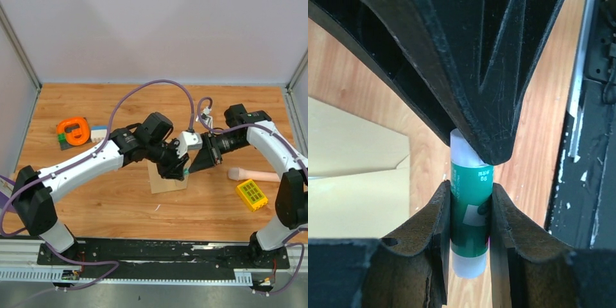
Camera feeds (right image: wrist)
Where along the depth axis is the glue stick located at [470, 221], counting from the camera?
Approx. 12.3 cm
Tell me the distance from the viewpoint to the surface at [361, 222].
Approx. 30.4 cm
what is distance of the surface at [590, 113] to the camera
Approx. 35.7 cm
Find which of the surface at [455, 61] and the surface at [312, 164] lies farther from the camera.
The surface at [312, 164]
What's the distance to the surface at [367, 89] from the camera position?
Approx. 30.4 cm
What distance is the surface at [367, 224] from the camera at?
Approx. 30.5 cm
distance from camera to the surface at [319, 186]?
Approx. 29.3 cm
